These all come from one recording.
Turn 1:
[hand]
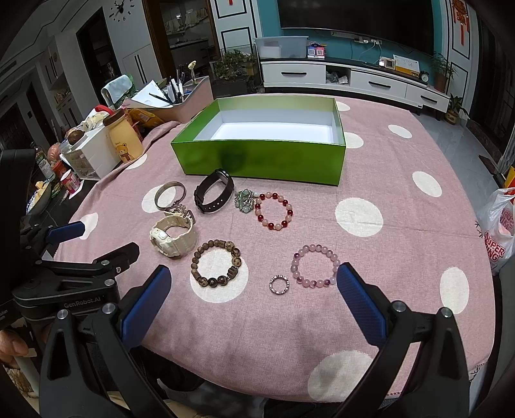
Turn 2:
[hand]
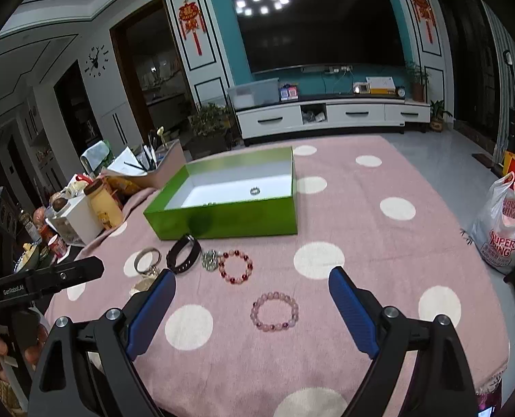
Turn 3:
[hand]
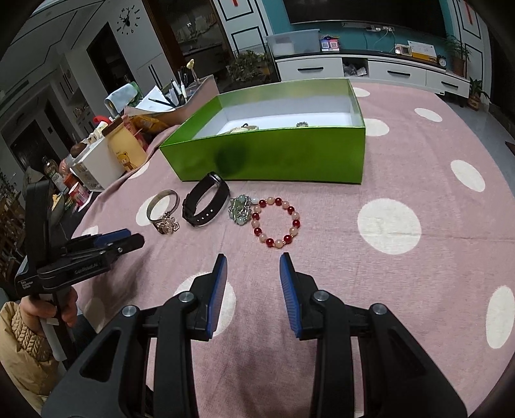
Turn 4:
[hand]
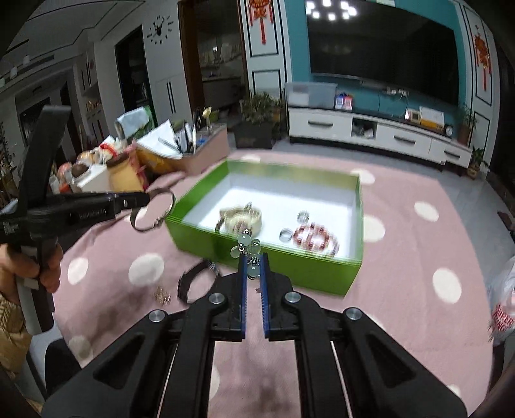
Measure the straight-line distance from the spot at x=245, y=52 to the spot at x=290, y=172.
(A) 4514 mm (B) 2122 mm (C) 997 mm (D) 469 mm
(B)
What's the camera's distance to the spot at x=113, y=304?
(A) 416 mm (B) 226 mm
(B)
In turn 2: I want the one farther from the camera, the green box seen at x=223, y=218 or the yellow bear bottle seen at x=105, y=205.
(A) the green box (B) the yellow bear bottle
(B)
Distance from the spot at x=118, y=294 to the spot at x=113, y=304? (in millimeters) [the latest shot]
21 mm
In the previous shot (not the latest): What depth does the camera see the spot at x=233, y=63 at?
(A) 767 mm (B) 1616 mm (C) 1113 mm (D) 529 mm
(B)
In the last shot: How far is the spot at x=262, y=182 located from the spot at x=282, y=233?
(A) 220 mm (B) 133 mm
(B)
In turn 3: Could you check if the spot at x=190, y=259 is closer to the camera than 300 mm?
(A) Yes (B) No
(A)
